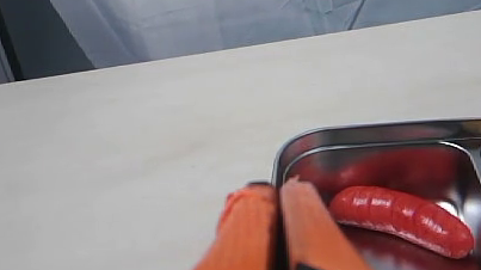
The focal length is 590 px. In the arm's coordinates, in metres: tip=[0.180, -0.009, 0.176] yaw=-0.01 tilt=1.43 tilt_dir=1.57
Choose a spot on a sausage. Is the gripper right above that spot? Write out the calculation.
Sausage: pixel (404, 220)
Going straight down, the gripper lands: below the image
Error right in the image ≈ 0.071 m
Error up in the image ≈ 0.201 m
Image right, in the arm's axes = (cos(yaw), sin(yaw)) = (cos(-0.01), sin(-0.01)) = (1.000, -0.010)
Image up, in the arm's axes = (-sin(yaw), cos(yaw)) = (0.010, 1.000)
Move = error right · image right + error up · image up = 0.071 · (1.000, -0.010) + 0.201 · (0.010, 1.000) = (0.073, 0.200) m
Target = tip + move = (0.180, -0.009) + (0.073, 0.200) = (0.253, 0.191) m
Length of the move = √(0.073² + 0.200²) = 0.213 m
Lined up (within 0.02 m)? 0.213 ≥ 0.02, so no
